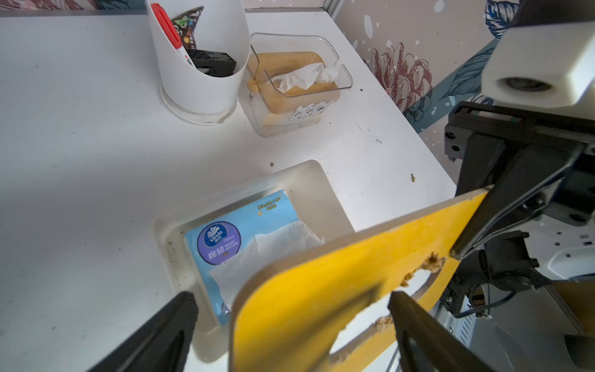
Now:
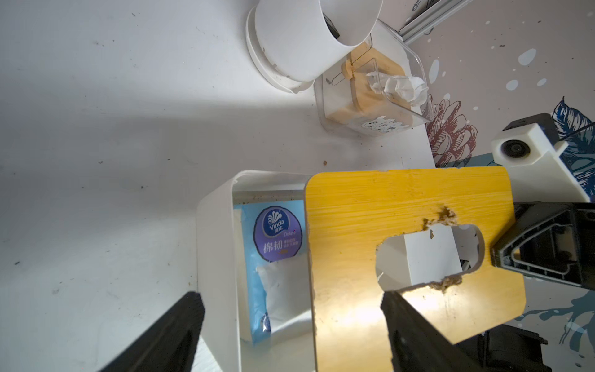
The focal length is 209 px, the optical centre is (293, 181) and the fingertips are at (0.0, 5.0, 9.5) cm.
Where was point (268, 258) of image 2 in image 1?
[215, 262]
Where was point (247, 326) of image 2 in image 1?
[212, 315]
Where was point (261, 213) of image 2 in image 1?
[201, 233]
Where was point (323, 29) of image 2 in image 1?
[203, 77]
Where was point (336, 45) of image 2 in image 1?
[222, 81]
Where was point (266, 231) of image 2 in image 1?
[207, 244]
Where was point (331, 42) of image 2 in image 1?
[216, 81]
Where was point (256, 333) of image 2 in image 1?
[221, 316]
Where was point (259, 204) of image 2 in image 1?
[198, 227]
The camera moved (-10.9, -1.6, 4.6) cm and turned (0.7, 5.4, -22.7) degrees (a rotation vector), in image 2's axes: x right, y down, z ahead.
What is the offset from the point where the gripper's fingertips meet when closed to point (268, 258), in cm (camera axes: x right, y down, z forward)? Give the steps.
In image 1: (215, 262)
Lens distortion: small
Without the rotation = (215, 262) rotated by (-0.7, -5.4, 22.7) degrees = (164, 227)
Parallax in x = 164 - 268 = -104 px
Pixels from centre = 164 - 293 = -129 px
Depth = (focal length · move right - pixels from centre · move ahead) / parallax = (209 · (-10.9) - (-129) · 4.6) / (-104) = (-2278.1 - (-593.4)) / (-104) = -1684.7 / (-104) = 16.2 cm
Right of the camera ≈ -2.0 cm
Down from the camera ≈ 5.6 cm
From the fingertips = (right, down, depth) - fingertips = (-2.0, 5.6, 16.2) - (0.0, 5.0, 9.5) = (-2.0, 0.6, 6.7) cm
Between the fingers? no
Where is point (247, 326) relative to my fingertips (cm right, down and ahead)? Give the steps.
In image 1: (212, 315)
Lens distortion: small
Without the rotation = (212, 315) rotated by (-0.7, -5.4, 22.7) degrees = (138, 278)
Parallax in x = 138 - 247 = -109 px
Pixels from centre = 138 - 293 = -155 px
Depth = (focal length · move right - pixels from centre · move ahead) / parallax = (209 · (-10.9) - (-155) · 4.6) / (-109) = (-2278.1 - (-713)) / (-109) = -1565.1 / (-109) = 14.4 cm
Right of the camera ≈ -3.2 cm
Down from the camera ≈ 9.3 cm
From the fingertips = (right, down, depth) - fingertips = (-3.2, 9.3, 14.4) - (0.0, 5.0, 9.5) = (-3.2, 4.3, 4.9) cm
Between the fingers? no
